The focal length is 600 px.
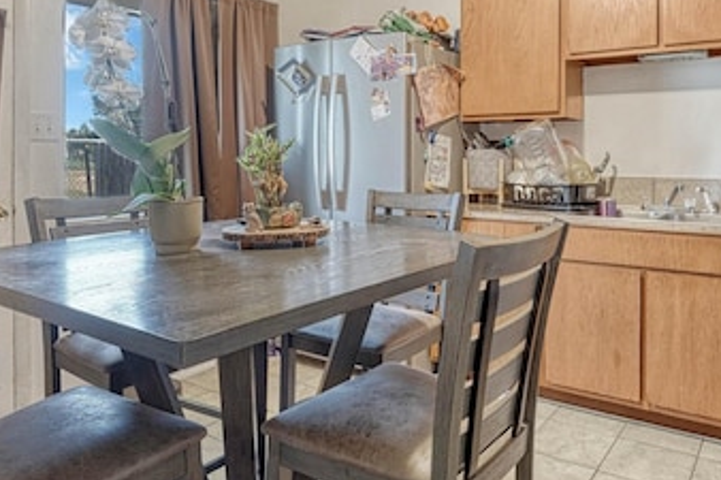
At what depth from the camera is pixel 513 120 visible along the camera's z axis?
3.12 meters

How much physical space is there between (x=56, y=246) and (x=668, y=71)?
8.99ft

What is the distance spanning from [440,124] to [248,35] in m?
1.19

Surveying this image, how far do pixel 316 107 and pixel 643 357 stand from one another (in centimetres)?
207

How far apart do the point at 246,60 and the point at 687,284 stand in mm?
2489

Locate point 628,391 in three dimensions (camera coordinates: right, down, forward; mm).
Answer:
(1154, 643, 2518)

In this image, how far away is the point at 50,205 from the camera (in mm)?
2061

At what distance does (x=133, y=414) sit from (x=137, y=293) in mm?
297

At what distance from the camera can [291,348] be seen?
74.4 inches

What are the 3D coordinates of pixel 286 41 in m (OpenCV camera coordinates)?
(-0.44, -1.24, 3.70)

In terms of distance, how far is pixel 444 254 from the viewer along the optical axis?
4.76 feet

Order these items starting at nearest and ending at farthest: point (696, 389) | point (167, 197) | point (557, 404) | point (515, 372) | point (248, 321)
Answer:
1. point (248, 321)
2. point (515, 372)
3. point (167, 197)
4. point (696, 389)
5. point (557, 404)

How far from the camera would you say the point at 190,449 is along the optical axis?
122 centimetres

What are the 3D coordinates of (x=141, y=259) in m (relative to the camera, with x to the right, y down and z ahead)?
(-0.52, 0.04, 1.55)

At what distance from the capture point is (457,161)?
3.22 meters

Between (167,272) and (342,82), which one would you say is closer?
(167,272)

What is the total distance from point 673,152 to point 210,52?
242 centimetres

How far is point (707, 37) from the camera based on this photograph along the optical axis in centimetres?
240

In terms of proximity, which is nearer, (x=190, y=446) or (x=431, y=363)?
(x=190, y=446)

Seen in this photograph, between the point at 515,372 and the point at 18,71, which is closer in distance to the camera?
the point at 515,372

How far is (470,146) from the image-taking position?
132 inches

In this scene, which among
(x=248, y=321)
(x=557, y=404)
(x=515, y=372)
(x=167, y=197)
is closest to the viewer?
(x=248, y=321)

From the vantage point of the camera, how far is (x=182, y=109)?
3041mm
